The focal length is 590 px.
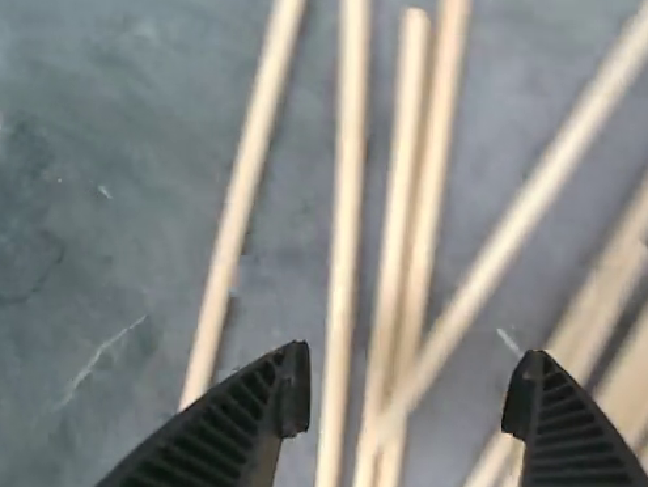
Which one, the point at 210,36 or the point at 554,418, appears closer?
the point at 554,418

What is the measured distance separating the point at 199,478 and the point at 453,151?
0.334 ft

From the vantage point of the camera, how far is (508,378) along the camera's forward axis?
6.40 inches

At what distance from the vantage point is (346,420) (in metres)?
0.16

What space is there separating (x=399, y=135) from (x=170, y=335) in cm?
7.9

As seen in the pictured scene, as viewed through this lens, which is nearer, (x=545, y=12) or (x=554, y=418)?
(x=554, y=418)

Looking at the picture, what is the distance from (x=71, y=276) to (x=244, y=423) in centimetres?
7.5

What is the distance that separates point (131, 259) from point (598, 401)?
13.2cm

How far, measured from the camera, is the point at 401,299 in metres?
0.16

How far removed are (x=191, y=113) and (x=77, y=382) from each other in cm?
7.6

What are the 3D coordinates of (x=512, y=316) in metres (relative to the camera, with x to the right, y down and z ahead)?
(0.052, 0.020, 0.160)

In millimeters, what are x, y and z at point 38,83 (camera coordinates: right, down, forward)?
(-68, -38, 148)

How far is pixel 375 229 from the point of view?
156 millimetres

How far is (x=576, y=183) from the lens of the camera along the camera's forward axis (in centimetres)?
15.5

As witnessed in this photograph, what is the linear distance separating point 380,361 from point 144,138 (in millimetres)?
84

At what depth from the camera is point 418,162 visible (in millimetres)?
153

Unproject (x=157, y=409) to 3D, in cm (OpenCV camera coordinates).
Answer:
(-4.5, 4.5, 16.0)

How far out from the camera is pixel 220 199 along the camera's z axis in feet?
0.50

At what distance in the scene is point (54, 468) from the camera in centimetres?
16.2

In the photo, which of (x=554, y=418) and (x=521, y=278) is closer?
(x=554, y=418)

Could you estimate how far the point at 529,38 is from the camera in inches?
5.91
